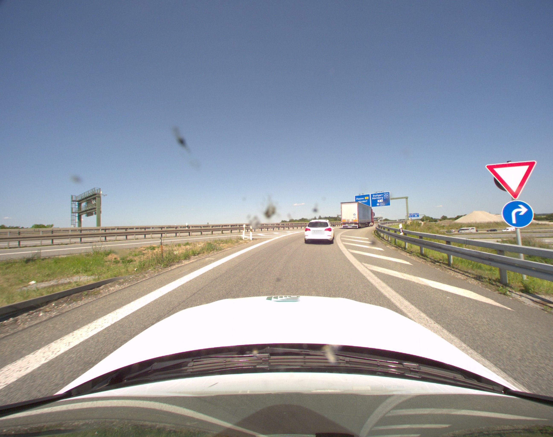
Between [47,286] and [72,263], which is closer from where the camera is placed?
[47,286]

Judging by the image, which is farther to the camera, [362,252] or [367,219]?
[367,219]

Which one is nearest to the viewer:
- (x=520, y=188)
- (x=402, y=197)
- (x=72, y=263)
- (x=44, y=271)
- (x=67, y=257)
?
(x=520, y=188)

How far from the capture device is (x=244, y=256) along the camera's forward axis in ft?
27.6

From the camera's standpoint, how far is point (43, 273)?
6170 millimetres

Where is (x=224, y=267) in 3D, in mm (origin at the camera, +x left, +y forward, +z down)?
(1744, 6434, 1553)

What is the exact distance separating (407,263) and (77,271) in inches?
424

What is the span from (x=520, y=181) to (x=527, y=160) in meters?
0.61

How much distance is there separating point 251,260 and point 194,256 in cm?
278

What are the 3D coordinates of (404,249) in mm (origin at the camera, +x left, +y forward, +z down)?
(-6366, 10647, 1624)

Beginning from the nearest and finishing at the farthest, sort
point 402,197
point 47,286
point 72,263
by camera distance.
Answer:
1. point 47,286
2. point 72,263
3. point 402,197

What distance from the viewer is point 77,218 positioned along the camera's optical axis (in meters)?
51.7

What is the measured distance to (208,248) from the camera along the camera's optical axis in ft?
32.8

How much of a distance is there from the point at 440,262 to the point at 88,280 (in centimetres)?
1101

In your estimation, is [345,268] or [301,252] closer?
[345,268]

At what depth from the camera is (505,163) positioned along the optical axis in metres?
5.84

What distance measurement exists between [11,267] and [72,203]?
62347 millimetres

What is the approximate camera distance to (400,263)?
7.12m

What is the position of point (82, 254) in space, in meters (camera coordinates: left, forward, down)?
(7.96, 8.32, 1.49)

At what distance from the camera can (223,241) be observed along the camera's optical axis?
1336 cm

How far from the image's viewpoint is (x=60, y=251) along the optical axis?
9.53 m

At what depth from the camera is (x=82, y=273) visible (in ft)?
21.2

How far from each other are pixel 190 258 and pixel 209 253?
113 centimetres
